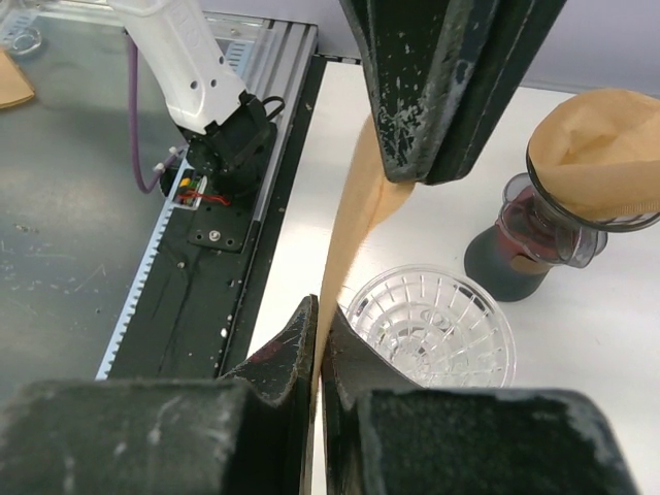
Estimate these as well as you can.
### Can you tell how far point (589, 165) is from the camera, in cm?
Looks like 26.2 cm.

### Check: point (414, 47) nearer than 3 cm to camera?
no

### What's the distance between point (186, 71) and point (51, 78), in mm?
Best guess: 427 mm.

